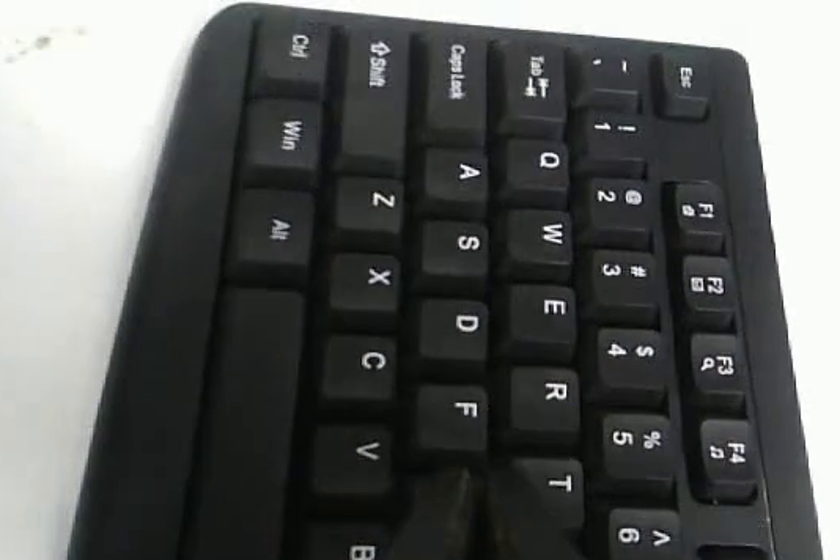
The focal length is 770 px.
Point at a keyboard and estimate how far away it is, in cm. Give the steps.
Location: (439, 244)
Endpoints: (106, 381), (791, 365)
Size in pixels = sqrt((791 - 106)**2 + (381 - 365)**2) = 685 px
Real size ~ 14.6 cm
Distance = focal length * real size / size in pixels = 770 * 14.6 / 685 = 16.4 cm
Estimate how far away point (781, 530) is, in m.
0.158
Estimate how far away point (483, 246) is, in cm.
17.1
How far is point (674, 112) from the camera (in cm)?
19.4
